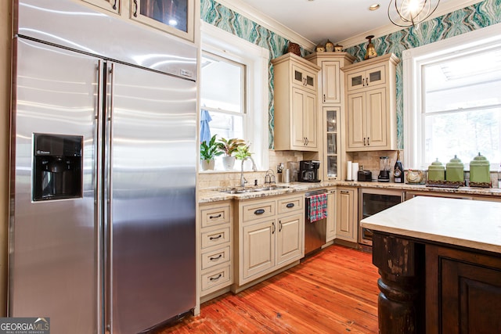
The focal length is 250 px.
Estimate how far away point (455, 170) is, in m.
3.006
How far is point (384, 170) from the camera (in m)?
3.725
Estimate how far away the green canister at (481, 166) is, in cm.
284.0
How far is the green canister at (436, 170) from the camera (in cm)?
313.9
